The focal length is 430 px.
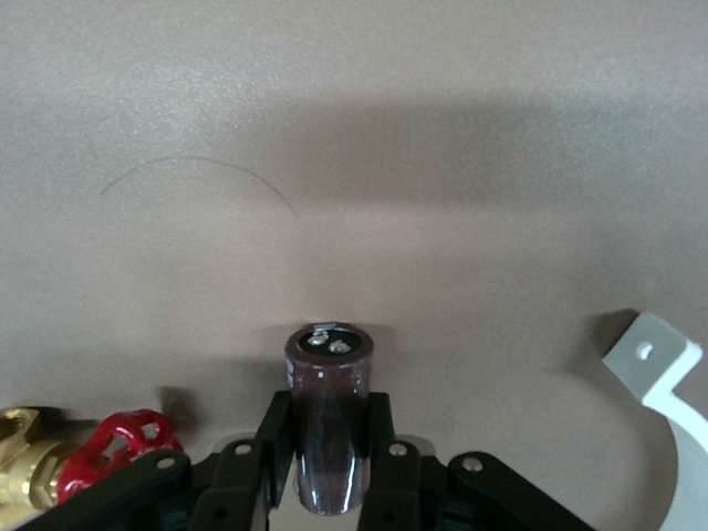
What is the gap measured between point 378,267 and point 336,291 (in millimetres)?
17

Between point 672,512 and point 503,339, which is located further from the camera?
point 672,512

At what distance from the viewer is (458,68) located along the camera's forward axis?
13.2 centimetres

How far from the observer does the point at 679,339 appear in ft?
0.452

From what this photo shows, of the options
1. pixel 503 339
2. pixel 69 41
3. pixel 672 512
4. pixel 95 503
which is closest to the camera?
pixel 95 503

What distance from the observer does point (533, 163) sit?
0.464 feet

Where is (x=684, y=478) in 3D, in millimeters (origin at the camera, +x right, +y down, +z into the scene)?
(137, 88, 179)

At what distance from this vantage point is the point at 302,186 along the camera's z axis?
14.2 centimetres

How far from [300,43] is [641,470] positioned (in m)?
0.214

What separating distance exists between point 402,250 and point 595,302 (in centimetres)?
7.5

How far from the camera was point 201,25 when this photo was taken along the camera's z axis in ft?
0.416

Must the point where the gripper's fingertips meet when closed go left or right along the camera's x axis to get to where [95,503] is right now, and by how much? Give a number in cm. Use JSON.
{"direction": "left", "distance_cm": 4.8}

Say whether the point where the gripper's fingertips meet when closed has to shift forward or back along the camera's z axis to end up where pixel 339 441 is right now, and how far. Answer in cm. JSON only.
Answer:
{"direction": "back", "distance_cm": 2.3}

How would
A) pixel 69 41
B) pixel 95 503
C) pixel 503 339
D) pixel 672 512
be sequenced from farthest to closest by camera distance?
pixel 672 512 > pixel 503 339 > pixel 69 41 > pixel 95 503

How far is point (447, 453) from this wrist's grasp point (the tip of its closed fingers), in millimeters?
51

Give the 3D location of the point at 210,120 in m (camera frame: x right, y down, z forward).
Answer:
(-0.046, -0.048, 0.135)

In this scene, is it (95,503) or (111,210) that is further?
(111,210)

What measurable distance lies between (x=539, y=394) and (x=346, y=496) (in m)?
0.084

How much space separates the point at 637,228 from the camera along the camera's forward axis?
14.9 centimetres

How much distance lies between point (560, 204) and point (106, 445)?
0.170 m

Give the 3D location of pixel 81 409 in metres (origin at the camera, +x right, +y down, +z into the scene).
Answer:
(-0.108, 0.055, 0.167)

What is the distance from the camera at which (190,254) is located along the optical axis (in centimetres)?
14.9

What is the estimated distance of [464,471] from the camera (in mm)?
107

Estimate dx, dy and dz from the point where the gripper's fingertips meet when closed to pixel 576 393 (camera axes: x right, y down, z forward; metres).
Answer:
(0.098, -0.013, 0.005)

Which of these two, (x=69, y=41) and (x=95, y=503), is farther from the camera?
(x=69, y=41)

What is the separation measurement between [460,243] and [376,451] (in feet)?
0.241

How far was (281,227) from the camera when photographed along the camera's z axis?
146 mm
